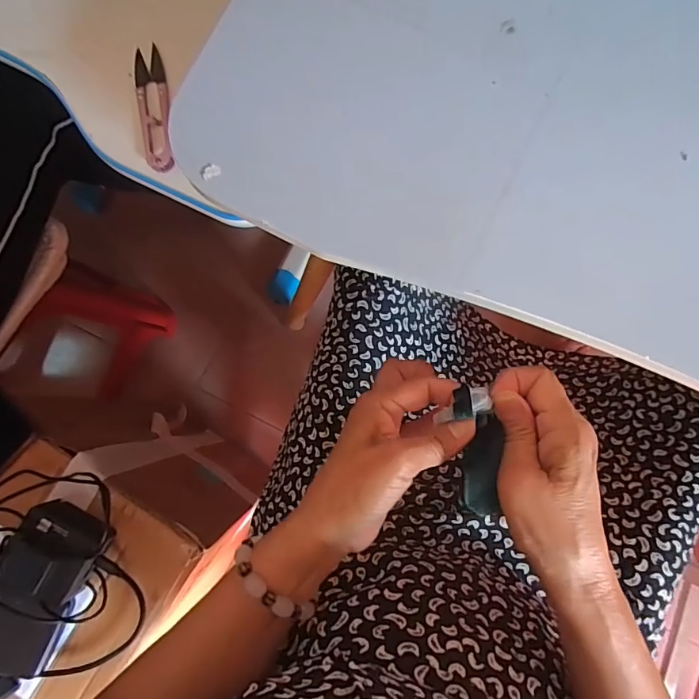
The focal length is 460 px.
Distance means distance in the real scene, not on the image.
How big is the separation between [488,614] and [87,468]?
1.419ft

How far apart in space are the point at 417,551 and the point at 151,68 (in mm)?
429

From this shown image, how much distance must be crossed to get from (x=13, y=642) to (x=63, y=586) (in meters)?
0.062

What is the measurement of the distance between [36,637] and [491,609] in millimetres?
431

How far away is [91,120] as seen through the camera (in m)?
0.347

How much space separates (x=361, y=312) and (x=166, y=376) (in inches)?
22.97

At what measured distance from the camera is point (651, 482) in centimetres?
43.7

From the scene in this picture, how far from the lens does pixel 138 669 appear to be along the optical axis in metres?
0.283

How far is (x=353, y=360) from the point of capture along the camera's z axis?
0.459 m

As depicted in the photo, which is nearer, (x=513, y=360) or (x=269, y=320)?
(x=513, y=360)

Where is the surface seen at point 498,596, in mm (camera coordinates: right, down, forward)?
(110, 183, 343)

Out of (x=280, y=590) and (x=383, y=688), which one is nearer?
(x=383, y=688)

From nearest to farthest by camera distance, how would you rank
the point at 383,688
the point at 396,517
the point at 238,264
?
the point at 383,688 → the point at 396,517 → the point at 238,264

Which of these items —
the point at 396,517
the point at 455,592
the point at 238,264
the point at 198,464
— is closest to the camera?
the point at 455,592

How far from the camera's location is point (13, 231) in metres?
0.509

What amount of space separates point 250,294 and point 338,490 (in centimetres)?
73.5

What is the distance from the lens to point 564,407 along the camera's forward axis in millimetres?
269

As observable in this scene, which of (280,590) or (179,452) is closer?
(280,590)

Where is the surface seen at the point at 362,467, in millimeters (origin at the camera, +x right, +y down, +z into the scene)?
(7, 67, 262)

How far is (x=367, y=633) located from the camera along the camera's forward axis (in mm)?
293

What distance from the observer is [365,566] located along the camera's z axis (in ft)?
1.162

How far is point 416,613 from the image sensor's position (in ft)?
1.001

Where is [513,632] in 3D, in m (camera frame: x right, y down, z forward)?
(0.113, 0.194, 0.317)
